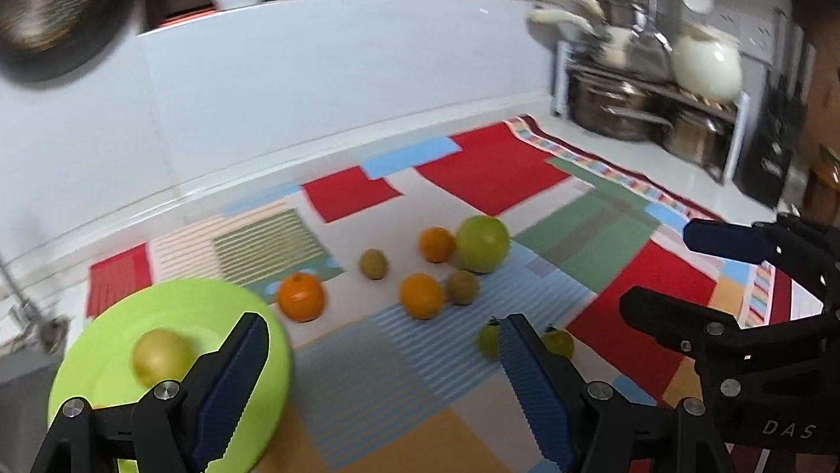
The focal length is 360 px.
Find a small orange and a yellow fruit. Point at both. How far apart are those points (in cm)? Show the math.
Small orange: at (300, 296), depth ~ 26.7 cm
Yellow fruit: at (163, 355), depth ~ 19.8 cm
Difference across the image ~ 9.1 cm
Depth difference = 26.7 - 19.8 = 6.9 cm
Distance = sqrt(difference across the image**2 + depth difference**2) = sqrt(9.1**2 + 6.9**2) = 11.4 cm
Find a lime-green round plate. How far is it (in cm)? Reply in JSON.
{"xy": [202, 310], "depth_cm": 27.8}
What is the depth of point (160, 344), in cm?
20.2
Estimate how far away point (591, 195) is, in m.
0.415
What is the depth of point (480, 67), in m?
0.559
